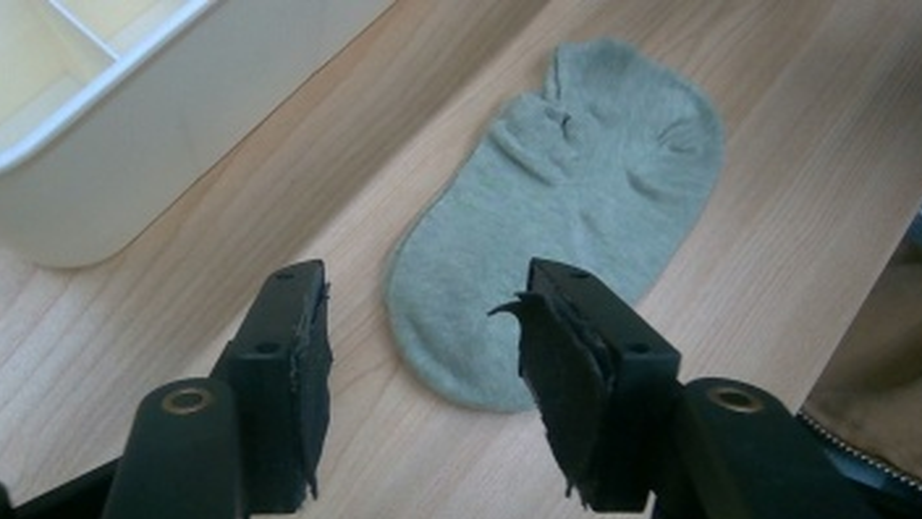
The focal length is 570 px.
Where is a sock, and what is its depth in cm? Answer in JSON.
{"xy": [561, 197], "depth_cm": 21.3}
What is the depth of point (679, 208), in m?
0.216
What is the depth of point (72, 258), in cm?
16.6
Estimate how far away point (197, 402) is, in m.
0.076
